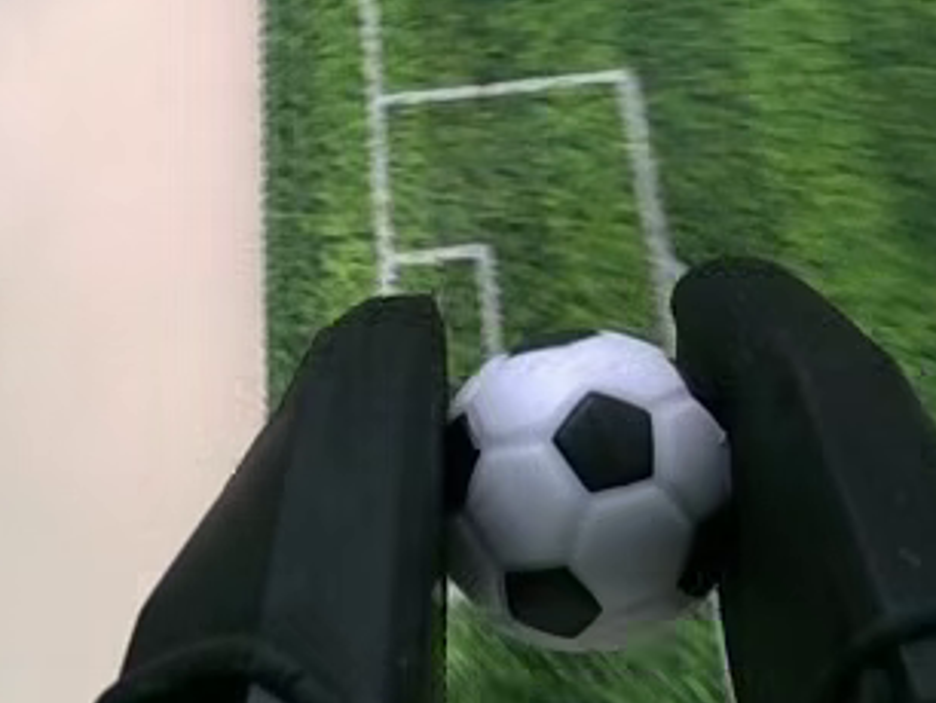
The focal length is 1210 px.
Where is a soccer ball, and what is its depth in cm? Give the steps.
Location: (585, 460)
Edge pixels: (588, 334), (588, 649)
Size in pixels = 649 - 334 = 315 px
True size ≈ 2.2 cm
Distance = focal length × true size / size in pixels = 1210 × 2.2 / 315 = 8.5 cm
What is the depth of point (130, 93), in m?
0.152
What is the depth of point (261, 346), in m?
0.134
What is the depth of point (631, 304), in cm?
13.4
